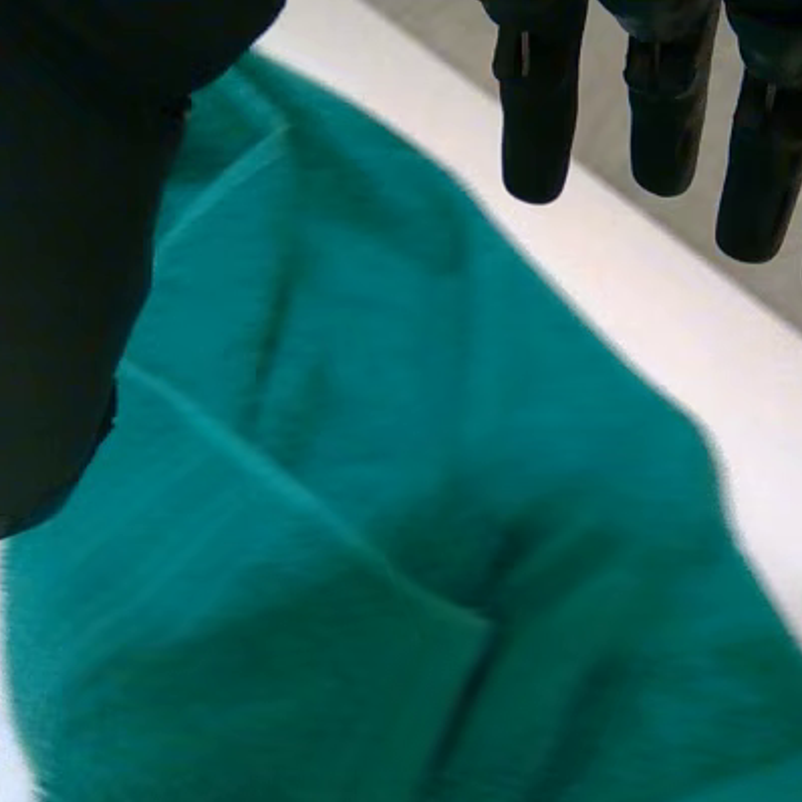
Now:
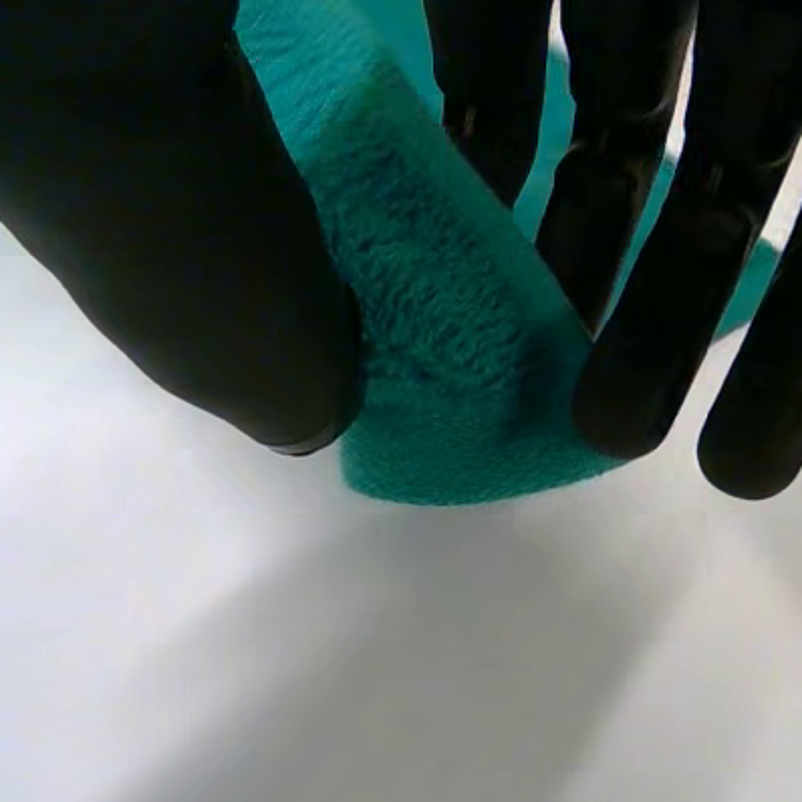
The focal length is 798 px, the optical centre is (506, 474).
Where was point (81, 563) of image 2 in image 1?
out of view
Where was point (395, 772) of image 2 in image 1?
out of view
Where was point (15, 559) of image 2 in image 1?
out of view
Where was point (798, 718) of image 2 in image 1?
out of view
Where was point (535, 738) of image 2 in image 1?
out of view
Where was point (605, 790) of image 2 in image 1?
out of view
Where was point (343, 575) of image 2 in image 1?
out of view
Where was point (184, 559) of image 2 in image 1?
out of view
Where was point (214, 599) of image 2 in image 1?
out of view
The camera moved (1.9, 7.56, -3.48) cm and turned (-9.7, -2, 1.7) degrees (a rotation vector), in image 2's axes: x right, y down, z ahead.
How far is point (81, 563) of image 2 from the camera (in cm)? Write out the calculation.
Match in image 1: out of view, so can't triangulate
Depth ≈ 18.4 cm
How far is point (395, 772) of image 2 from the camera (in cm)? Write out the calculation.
Match in image 1: out of view, so can't triangulate
Depth ≈ 18.3 cm
